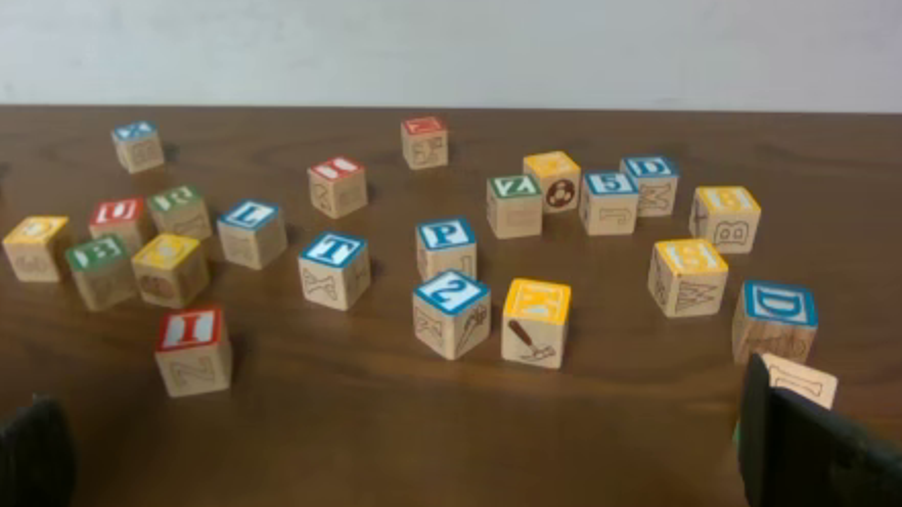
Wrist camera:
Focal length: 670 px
Operator: How far away from the fingertips is the cube at pixel column 453, row 299 in inches? Leave out the unit.
Robot: 9.5
